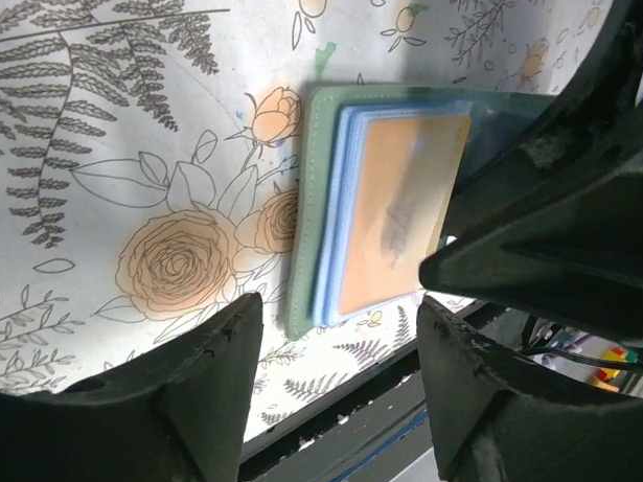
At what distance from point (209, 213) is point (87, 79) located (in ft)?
0.169

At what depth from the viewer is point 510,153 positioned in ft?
0.607

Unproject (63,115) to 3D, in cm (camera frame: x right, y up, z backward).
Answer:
(-6.2, 3.0, -11.1)

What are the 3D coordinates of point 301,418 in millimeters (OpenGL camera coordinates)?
(-11, -96, -243)

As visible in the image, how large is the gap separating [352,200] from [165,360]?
9.8 cm

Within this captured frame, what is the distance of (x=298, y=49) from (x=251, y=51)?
1.6 cm

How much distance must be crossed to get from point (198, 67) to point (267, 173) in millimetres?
40

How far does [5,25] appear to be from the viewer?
97 millimetres

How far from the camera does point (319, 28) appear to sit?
13.8 cm

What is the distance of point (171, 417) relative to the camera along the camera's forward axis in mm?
67

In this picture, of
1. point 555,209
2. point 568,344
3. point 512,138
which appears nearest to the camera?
point 555,209

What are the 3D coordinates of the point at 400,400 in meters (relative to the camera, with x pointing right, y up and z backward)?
(0.054, -0.108, -0.300)

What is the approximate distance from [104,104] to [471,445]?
4.44 inches

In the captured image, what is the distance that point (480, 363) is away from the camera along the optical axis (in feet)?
0.281

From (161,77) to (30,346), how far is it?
0.086 metres

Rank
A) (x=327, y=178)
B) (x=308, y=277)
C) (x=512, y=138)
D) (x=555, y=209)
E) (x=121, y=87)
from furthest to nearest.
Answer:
(x=512, y=138), (x=308, y=277), (x=327, y=178), (x=555, y=209), (x=121, y=87)

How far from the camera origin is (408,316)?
253mm

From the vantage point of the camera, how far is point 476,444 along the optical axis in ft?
0.242

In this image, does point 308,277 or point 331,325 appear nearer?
point 308,277

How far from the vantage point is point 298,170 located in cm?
15.9

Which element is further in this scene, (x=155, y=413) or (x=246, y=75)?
(x=246, y=75)

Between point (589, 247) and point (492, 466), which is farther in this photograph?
point (589, 247)

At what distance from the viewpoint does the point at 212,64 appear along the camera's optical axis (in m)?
0.125
